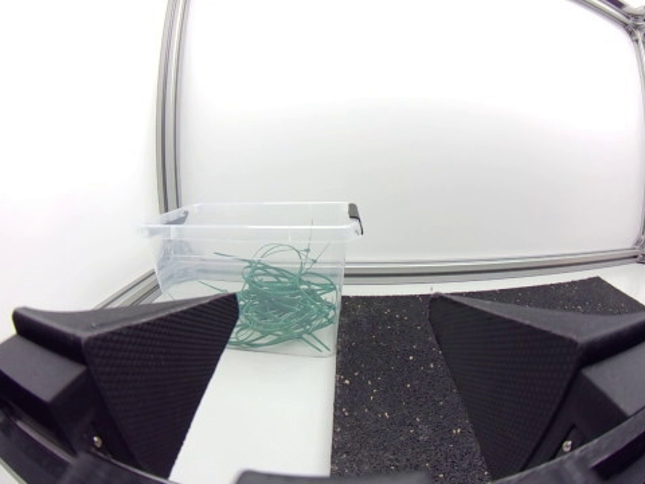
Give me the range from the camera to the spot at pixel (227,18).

20.3 inches.

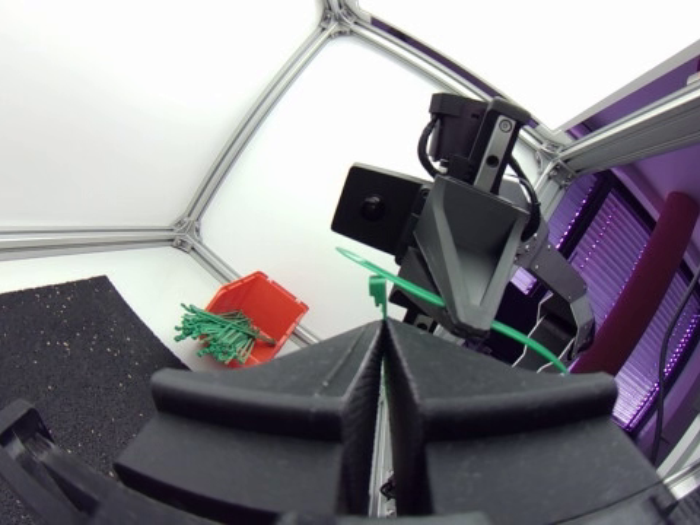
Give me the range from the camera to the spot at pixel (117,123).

17.6 inches.

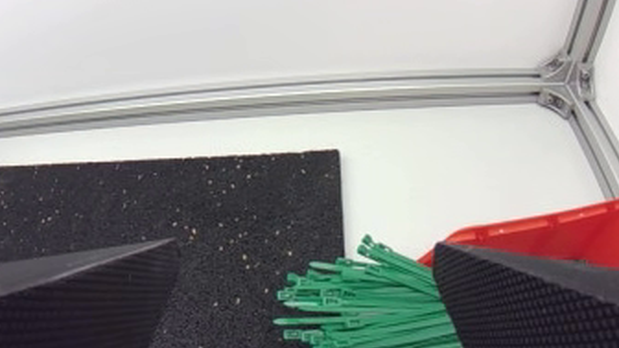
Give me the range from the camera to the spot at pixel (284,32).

21.2 inches.

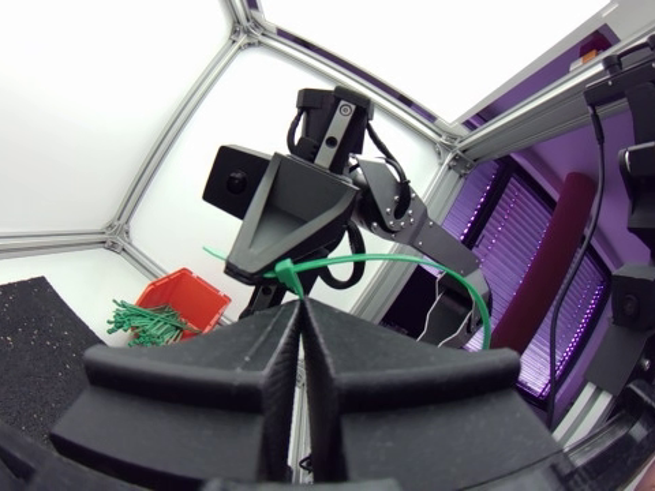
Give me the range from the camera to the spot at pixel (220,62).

28.9 inches.

